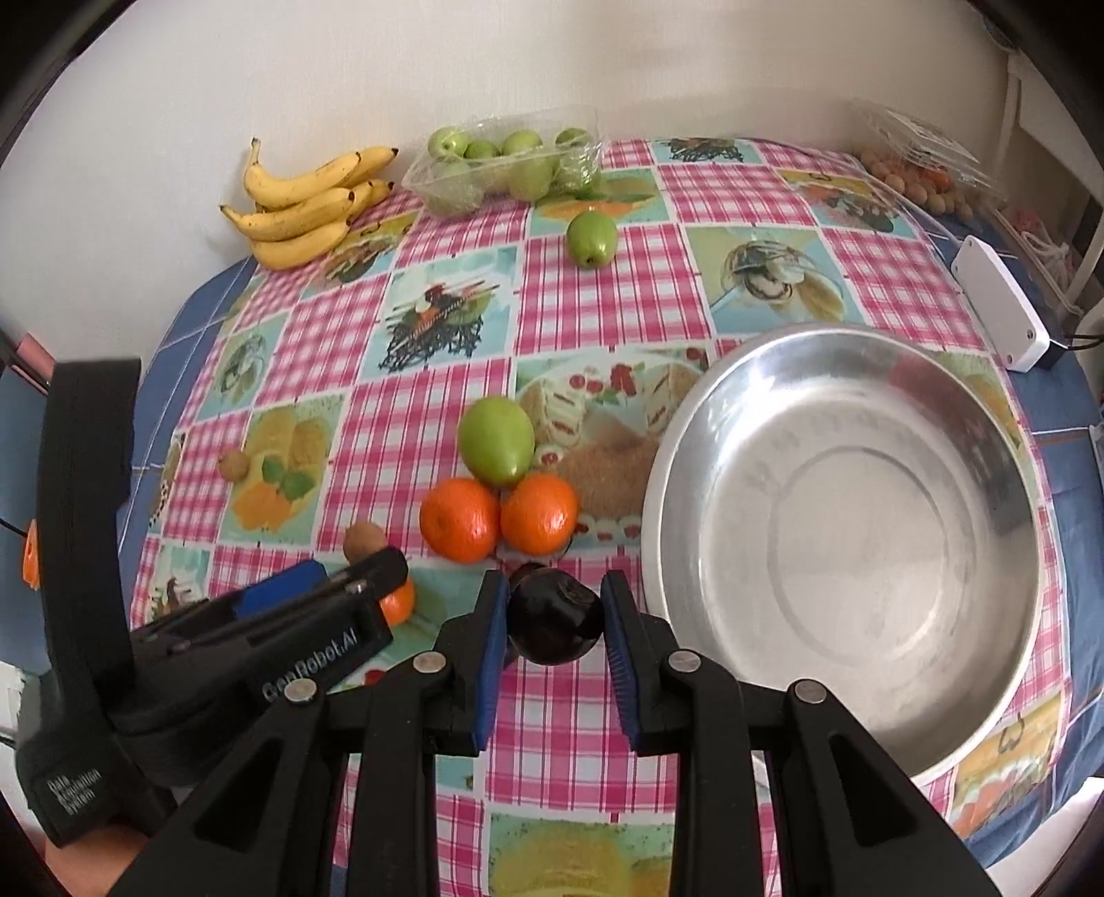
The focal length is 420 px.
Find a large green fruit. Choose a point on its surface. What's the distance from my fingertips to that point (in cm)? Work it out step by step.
Where the fingertips would meet: pixel (553, 591), depth ≈ 12.9 cm
Large green fruit: pixel (497, 442), depth ≈ 19.5 cm
Ahead = object depth - fingertip depth = 19.5 - 12.9 = 6.6 cm
Right of the fingertips ≈ -2.5 cm
Down from the fingertips ≈ -5.1 cm
Distance = √(ahead² + right² + down²) = √(6.6² + (-2.5)² + (-5.1)²) = 8.7 cm
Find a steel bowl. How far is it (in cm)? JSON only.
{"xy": [849, 525], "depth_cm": 17.2}
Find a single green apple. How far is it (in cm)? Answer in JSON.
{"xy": [592, 239], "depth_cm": 24.9}
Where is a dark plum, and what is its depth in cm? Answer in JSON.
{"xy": [553, 622], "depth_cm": 10.8}
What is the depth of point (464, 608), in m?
0.200
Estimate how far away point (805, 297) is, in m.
0.230
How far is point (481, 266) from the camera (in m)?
0.302
